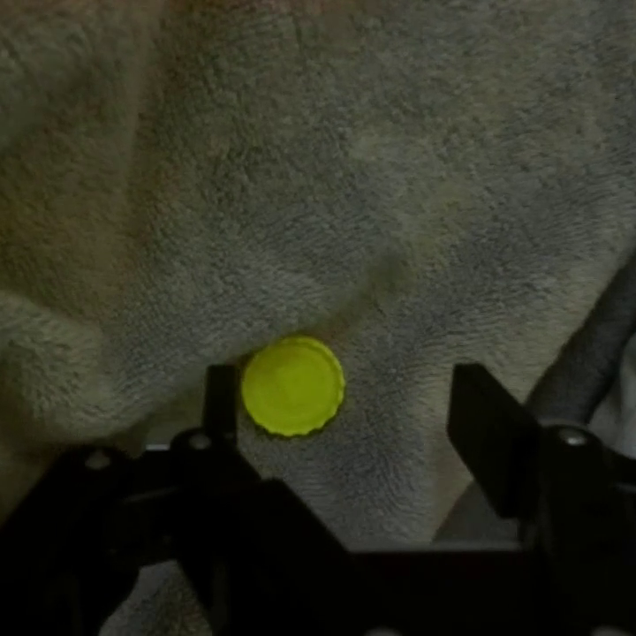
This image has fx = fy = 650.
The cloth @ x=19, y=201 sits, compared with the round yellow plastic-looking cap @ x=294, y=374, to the left in the photo.
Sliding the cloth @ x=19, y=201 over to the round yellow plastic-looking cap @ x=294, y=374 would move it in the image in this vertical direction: down.
